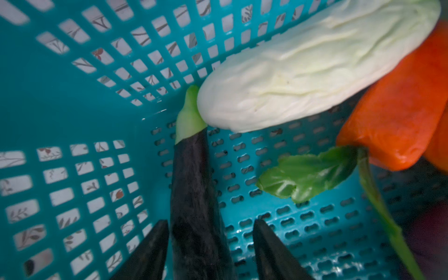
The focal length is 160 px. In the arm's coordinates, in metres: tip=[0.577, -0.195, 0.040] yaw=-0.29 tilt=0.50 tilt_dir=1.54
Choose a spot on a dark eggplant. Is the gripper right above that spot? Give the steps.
Dark eggplant: pixel (191, 181)
Spot straight below the gripper: (209, 229)
Gap right in the image ≈ -0.010 m
Gap up in the image ≈ 0.027 m
Image right, in the arm's axes = (cos(yaw), sin(yaw)) = (cos(-0.29), sin(-0.29)) = (0.958, -0.286)
Image up, in the arm's axes = (-sin(yaw), cos(yaw)) = (0.286, 0.958)
Move = gap right × image right + gap up × image up = -0.010 × (0.958, -0.286) + 0.027 × (0.286, 0.958) = (-0.002, 0.029) m
Goal = tip + move = (0.577, -0.195) + (-0.002, 0.029) = (0.575, -0.166) m
Distance to move = √((-0.002)² + 0.029²) = 0.029 m
Lined up (within 0.02 m)? 0.029 ≥ 0.02, so no
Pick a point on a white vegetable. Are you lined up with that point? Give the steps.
White vegetable: pixel (315, 65)
Spot straight below the gripper: (209, 229)
Gap right in the image ≈ 0.056 m
Gap up in the image ≈ 0.086 m
Image right, in the arm's axes = (cos(yaw), sin(yaw)) = (cos(-0.29), sin(-0.29)) = (0.958, -0.286)
Image up, in the arm's axes = (-sin(yaw), cos(yaw)) = (0.286, 0.958)
Move = gap right × image right + gap up × image up = 0.056 × (0.958, -0.286) + 0.086 × (0.286, 0.958) = (0.078, 0.066) m
Goal = tip + move = (0.577, -0.195) + (0.078, 0.066) = (0.655, -0.129) m
Distance to move = √(0.078² + 0.066²) = 0.102 m
Lined up (within 0.02 m)? 0.102 ≥ 0.02, so no
